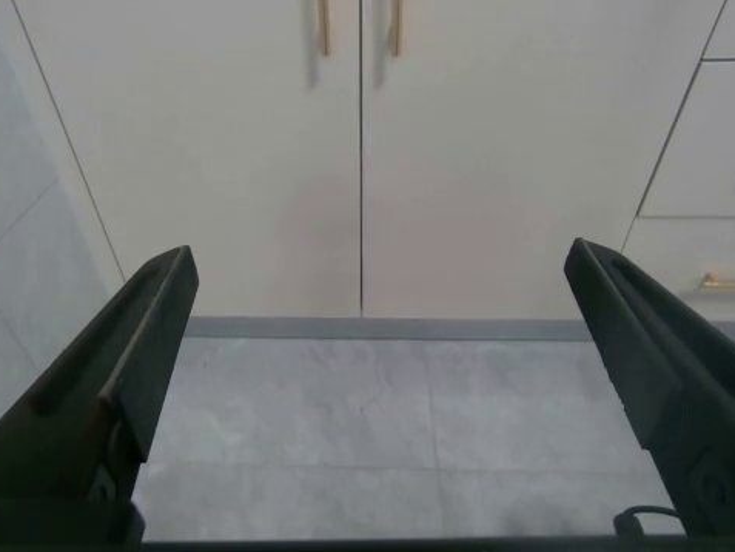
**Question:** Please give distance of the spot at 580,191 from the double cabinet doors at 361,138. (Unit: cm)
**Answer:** Roughly 33.4 centimeters

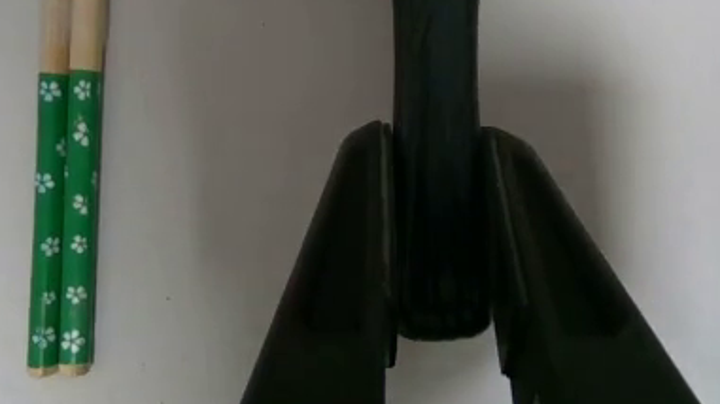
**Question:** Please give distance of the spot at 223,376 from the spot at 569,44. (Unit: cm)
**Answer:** Roughly 12.6 centimeters

